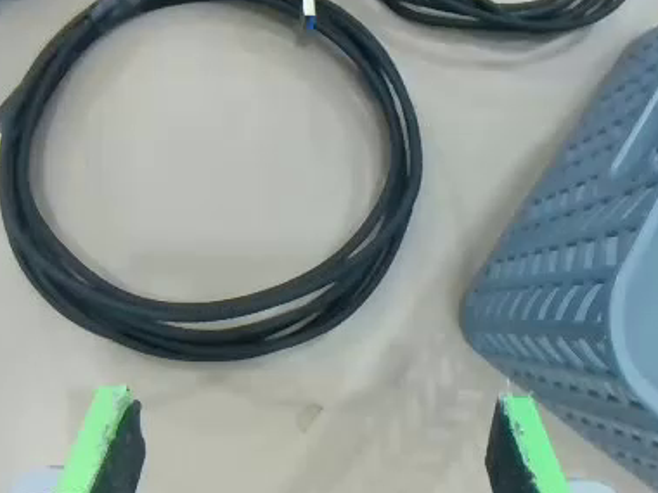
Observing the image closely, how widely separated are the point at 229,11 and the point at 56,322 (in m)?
0.148

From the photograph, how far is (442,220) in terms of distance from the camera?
268 mm

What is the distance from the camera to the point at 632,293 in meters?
0.279

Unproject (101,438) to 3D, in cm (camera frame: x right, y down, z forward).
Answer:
(-4.4, 3.6, 11.2)

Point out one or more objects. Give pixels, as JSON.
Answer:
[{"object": "round cable coil", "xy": [402, 172]}]

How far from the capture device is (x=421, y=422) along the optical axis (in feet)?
0.845

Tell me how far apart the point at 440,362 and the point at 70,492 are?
0.191 meters

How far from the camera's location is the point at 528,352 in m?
0.204

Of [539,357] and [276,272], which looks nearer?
[539,357]

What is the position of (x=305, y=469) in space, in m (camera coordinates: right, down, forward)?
(-0.011, 0.091, 0.247)

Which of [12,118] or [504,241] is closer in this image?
[12,118]

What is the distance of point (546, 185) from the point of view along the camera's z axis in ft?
0.867

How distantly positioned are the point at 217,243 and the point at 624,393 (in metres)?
0.163

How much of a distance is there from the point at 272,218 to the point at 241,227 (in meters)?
0.013

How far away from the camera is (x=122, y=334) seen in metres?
0.231

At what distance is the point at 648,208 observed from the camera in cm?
14.9

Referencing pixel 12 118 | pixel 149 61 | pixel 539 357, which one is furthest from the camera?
pixel 149 61

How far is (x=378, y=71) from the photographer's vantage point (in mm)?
255
